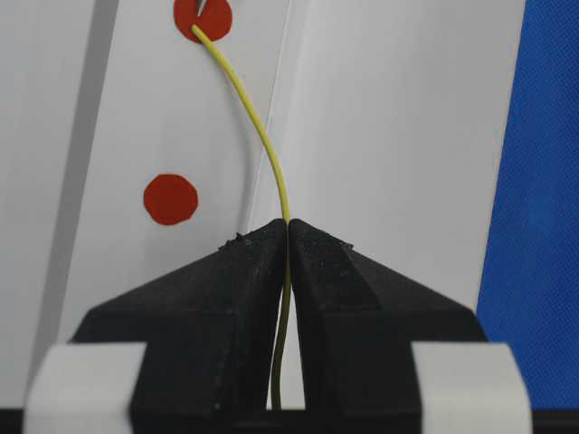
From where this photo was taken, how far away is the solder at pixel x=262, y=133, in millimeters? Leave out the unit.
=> 173
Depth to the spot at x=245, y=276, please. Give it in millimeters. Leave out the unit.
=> 97
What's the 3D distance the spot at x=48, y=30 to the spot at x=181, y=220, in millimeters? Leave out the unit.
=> 87
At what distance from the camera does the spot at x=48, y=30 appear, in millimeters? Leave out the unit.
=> 202
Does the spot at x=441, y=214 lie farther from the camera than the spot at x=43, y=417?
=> Yes
